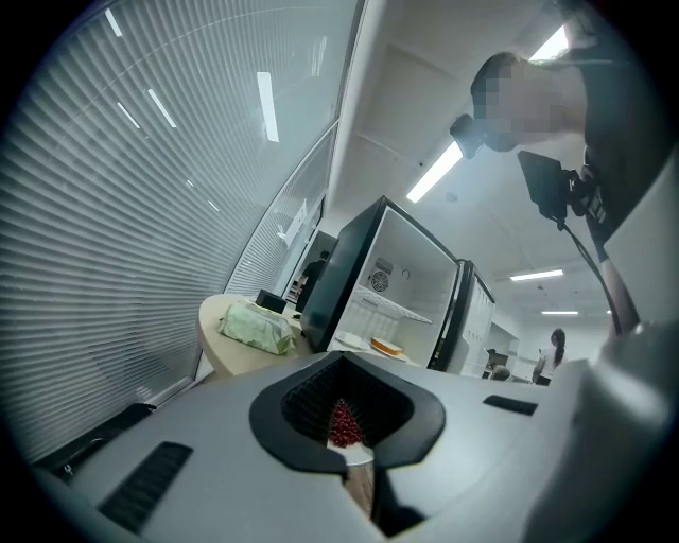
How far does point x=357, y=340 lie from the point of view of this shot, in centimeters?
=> ~46.9 cm
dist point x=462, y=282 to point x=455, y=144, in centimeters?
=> ~179.9 cm
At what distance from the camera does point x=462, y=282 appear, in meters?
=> ~0.510 m
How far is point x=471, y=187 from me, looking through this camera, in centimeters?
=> ~211.2 cm
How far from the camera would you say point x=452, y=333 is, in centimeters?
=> ~46.3 cm
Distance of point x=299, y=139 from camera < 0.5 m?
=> nope
